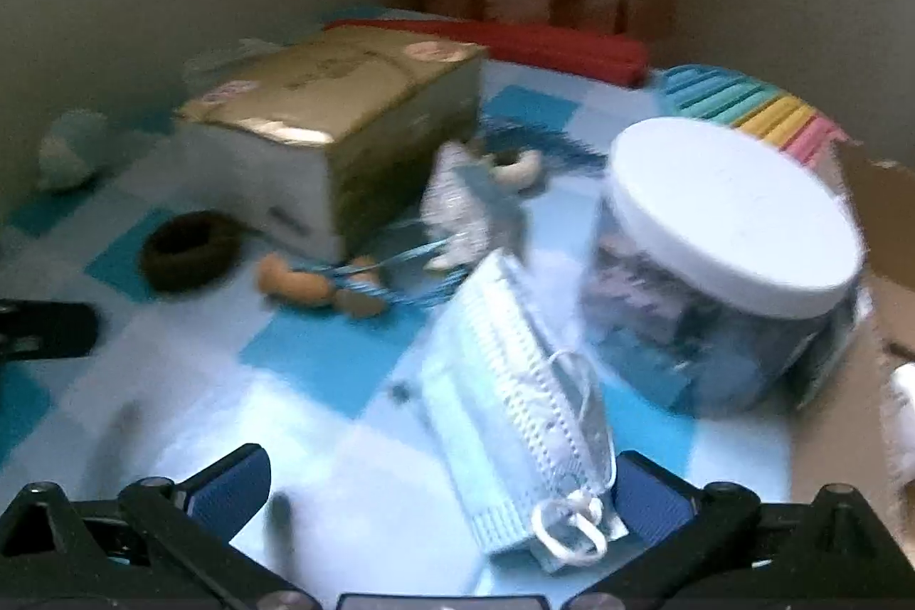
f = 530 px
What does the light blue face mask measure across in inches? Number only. 1.9
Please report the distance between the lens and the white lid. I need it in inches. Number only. 5.2
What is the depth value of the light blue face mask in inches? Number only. 5.3
